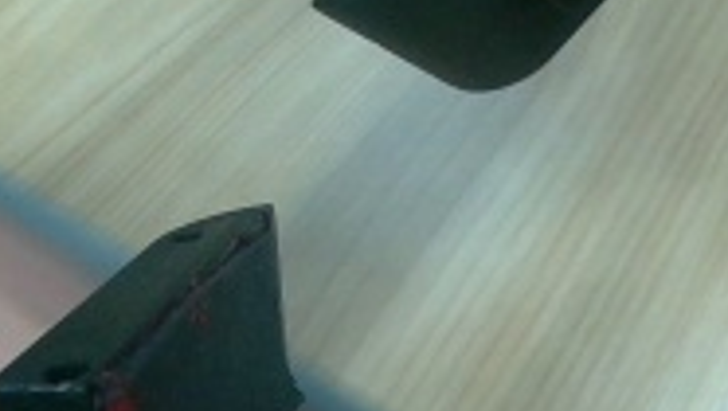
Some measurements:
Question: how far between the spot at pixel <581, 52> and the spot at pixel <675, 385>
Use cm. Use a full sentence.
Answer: A straight line from the spot at pixel <581, 52> to the spot at pixel <675, 385> would be 11.0 centimeters long.

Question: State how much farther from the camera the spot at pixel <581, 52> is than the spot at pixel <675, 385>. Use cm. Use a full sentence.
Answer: The depth gap between the spot at pixel <675, 385> and the farther spot at pixel <581, 52> is 5.3 centimeters.

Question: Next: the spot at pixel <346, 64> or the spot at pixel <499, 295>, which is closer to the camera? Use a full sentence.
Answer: In the comparison between the spot at pixel <346, 64> and the spot at pixel <499, 295>, the closer to the camera is the spot at pixel <499, 295>.

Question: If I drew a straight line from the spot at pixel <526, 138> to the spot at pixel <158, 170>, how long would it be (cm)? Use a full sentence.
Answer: The distance from the spot at pixel <526, 138> to the spot at pixel <158, 170> is 10.6 centimeters.

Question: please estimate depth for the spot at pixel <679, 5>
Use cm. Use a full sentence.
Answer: The z-distance from the camera to the spot at pixel <679, 5> is 26.9 centimeters.

